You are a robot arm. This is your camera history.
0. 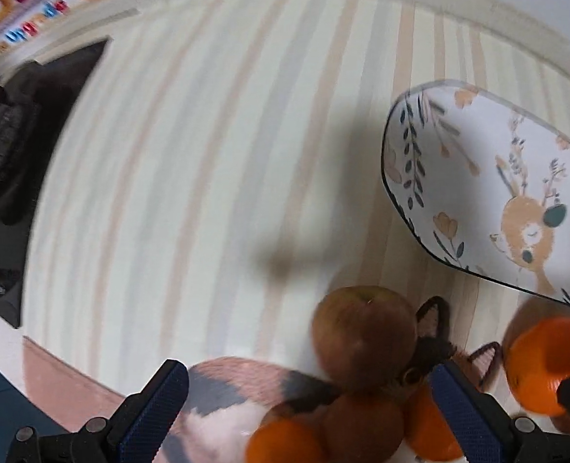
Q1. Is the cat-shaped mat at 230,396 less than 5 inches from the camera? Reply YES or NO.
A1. NO

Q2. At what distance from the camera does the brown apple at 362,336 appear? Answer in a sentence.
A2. The photo places the brown apple at 362,336 at a depth of 5.7 inches.

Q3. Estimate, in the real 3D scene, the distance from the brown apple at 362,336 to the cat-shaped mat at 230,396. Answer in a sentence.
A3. The segment joining the brown apple at 362,336 and the cat-shaped mat at 230,396 has a length of 4.8 inches.

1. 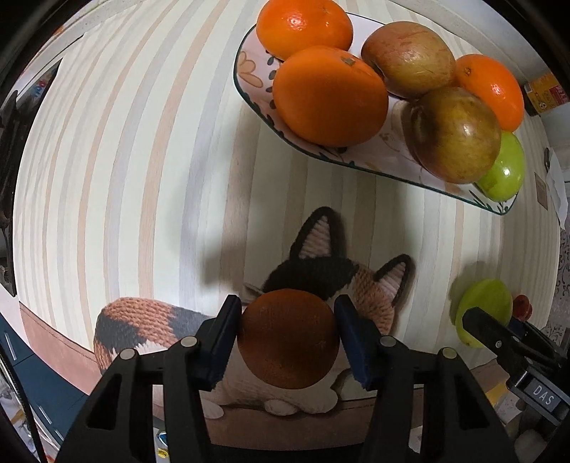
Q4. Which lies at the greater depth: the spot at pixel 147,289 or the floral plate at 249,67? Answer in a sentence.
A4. Seen from the camera, of the spot at pixel 147,289 and the floral plate at 249,67 the further one is the spot at pixel 147,289.

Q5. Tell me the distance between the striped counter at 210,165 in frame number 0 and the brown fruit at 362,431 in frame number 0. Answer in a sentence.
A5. The distance of the striped counter at 210,165 in frame number 0 from the brown fruit at 362,431 in frame number 0 is about 8.7 inches.

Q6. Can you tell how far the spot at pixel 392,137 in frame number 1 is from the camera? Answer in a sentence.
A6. Relative to the camera, the spot at pixel 392,137 in frame number 1 sits at a depth of 5.0 inches.

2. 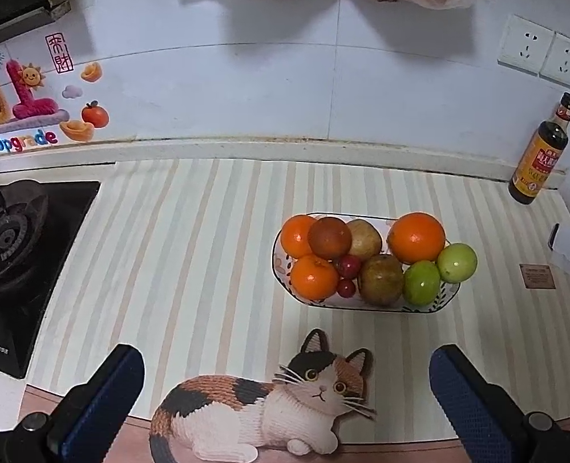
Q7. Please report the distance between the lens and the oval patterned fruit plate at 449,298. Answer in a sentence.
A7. The camera sees the oval patterned fruit plate at 449,298 at a depth of 17.2 inches.

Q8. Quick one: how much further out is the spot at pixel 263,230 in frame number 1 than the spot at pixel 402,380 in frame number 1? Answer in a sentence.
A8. Depth-wise, the spot at pixel 263,230 in frame number 1 exceeds the spot at pixel 402,380 in frame number 1 by 3.2 inches.

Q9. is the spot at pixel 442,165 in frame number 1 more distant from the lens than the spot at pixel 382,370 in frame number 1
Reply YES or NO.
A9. YES

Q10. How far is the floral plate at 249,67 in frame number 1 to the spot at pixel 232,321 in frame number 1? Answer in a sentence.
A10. The Euclidean distance from the floral plate at 249,67 in frame number 1 to the spot at pixel 232,321 in frame number 1 measures 5.8 inches.

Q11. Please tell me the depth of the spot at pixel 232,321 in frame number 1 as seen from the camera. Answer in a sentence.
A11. Relative to the camera, the spot at pixel 232,321 in frame number 1 sits at a depth of 3.8 inches.

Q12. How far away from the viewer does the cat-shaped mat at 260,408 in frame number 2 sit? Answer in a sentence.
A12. The camera is separated from the cat-shaped mat at 260,408 in frame number 2 by 15.0 inches.

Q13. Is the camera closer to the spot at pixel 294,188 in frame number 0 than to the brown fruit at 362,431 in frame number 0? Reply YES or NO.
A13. NO

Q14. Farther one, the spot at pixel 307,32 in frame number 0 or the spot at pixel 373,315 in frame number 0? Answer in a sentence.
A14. Seen from the camera, of the spot at pixel 307,32 in frame number 0 and the spot at pixel 373,315 in frame number 0 the further one is the spot at pixel 307,32 in frame number 0.

